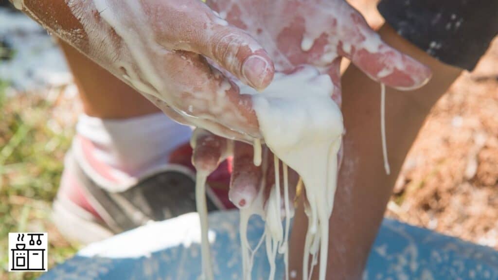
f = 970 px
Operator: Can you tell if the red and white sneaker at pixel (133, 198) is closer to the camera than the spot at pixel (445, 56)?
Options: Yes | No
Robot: No
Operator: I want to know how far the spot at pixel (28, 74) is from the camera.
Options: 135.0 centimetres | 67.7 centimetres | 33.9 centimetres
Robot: 135.0 centimetres
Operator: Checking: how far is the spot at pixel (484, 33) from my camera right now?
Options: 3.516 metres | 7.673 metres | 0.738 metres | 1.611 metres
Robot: 0.738 metres
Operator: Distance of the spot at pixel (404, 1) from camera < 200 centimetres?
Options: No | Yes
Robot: Yes
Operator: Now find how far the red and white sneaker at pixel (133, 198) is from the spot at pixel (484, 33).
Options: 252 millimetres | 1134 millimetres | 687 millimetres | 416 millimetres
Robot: 416 millimetres
